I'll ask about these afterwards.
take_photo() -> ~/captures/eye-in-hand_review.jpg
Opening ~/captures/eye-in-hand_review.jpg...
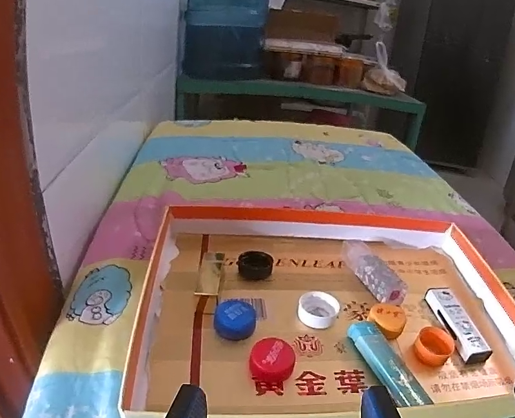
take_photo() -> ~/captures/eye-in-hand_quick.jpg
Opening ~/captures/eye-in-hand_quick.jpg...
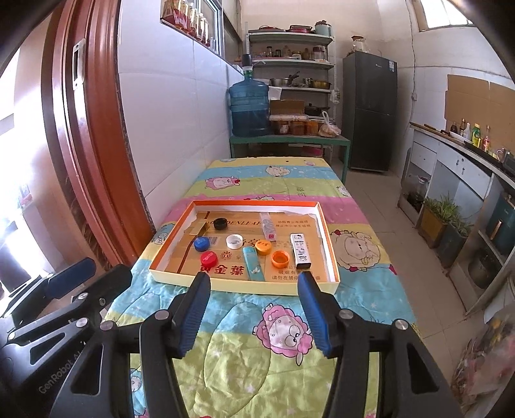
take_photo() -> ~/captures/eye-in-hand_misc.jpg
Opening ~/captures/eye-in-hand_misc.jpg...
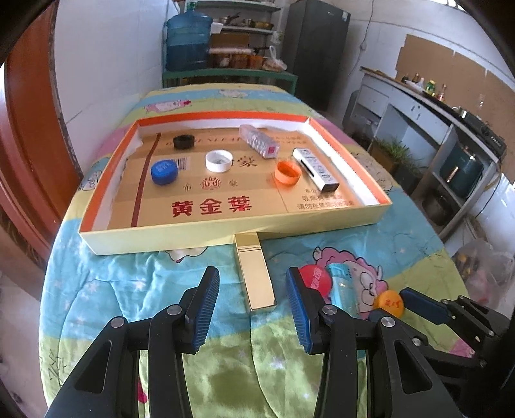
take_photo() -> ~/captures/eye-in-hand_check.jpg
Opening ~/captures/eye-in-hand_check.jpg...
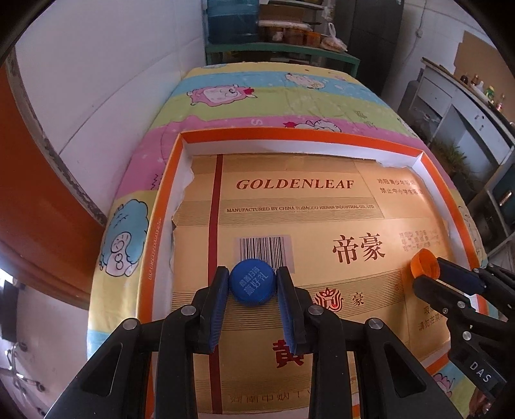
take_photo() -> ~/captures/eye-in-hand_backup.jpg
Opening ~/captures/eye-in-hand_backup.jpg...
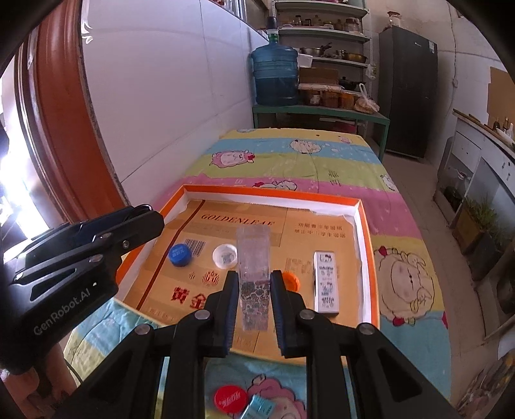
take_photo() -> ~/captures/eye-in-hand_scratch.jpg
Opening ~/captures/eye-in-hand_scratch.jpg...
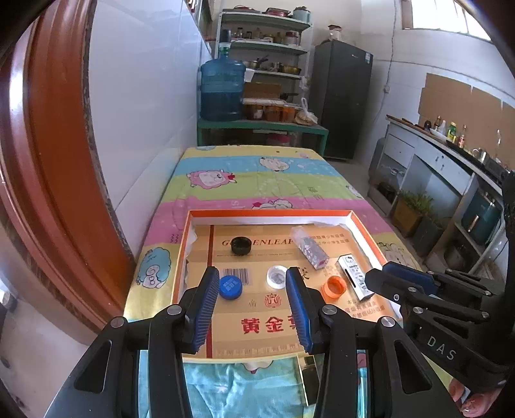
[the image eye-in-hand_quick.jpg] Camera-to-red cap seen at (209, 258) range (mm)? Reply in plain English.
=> Around 331 mm.
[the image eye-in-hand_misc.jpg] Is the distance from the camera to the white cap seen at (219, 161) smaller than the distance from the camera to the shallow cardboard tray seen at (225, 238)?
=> no
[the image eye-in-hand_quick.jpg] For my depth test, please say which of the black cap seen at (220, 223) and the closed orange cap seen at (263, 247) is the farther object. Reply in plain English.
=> The black cap sits farther back.
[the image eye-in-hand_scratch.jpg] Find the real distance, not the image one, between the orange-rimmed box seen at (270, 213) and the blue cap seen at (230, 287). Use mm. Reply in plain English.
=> It comes to 153 mm.
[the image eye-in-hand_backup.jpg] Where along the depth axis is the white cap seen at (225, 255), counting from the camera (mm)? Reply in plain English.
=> 235 mm.
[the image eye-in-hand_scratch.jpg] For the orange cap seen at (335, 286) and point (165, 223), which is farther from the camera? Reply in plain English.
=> Point (165, 223) is further away.
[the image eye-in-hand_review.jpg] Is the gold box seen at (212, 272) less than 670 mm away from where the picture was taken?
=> yes
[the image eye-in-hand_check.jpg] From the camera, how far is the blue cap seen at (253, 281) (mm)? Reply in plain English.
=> About 114 mm from the camera.
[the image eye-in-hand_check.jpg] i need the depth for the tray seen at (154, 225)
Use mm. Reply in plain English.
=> About 120 mm.
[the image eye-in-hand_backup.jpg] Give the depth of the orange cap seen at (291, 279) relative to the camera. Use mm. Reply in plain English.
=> 204 mm from the camera.
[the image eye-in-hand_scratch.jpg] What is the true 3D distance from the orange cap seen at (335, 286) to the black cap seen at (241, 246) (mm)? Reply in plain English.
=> Best guess: 146 mm.
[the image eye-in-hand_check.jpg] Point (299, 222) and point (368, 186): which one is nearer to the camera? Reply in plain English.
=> That's point (299, 222).
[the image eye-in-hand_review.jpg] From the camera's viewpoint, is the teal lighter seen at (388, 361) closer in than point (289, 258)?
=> yes
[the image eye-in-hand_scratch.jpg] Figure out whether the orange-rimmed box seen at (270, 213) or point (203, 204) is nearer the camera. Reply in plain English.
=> The orange-rimmed box seen at (270, 213) is the nearer one.
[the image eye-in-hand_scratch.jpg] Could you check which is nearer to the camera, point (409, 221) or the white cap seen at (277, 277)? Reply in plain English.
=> Looks like the white cap seen at (277, 277).
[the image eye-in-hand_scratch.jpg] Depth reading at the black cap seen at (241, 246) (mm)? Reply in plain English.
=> 286 mm from the camera.
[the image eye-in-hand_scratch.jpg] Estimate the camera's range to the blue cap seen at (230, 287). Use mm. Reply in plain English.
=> Around 225 mm.
